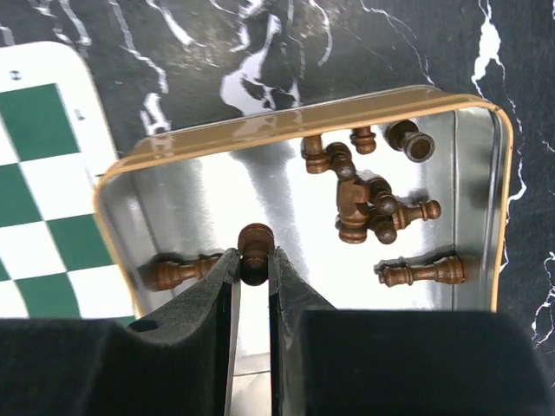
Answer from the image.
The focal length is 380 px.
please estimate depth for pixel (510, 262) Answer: around 24.8cm
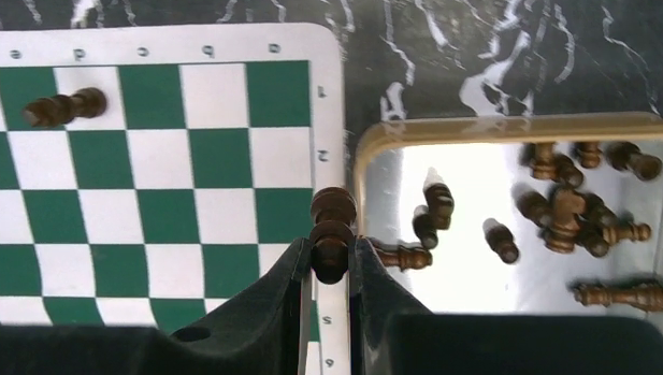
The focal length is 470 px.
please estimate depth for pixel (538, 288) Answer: around 28.9cm
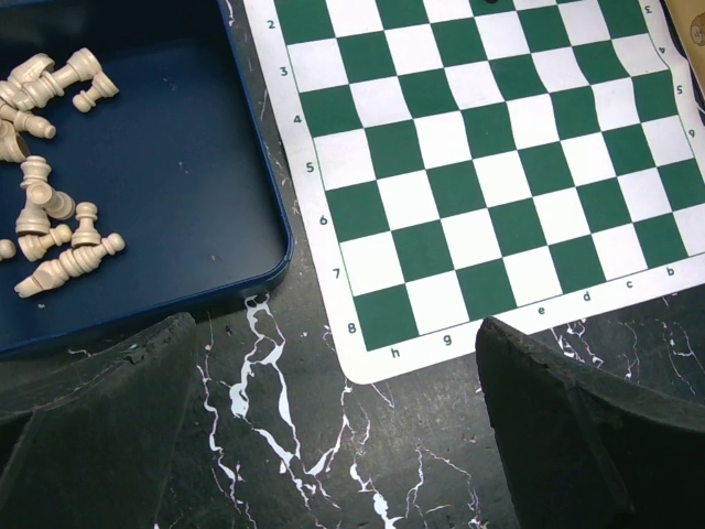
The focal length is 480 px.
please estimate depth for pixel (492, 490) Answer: around 31.1cm
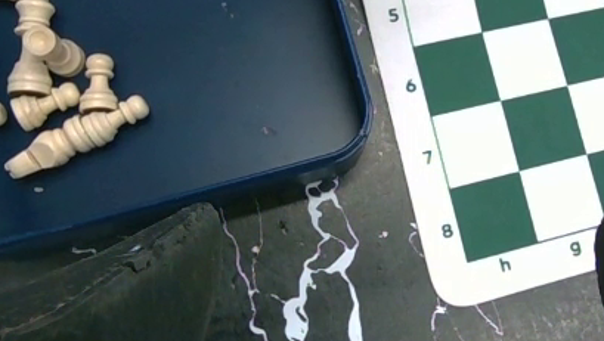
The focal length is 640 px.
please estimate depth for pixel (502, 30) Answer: around 31.6cm
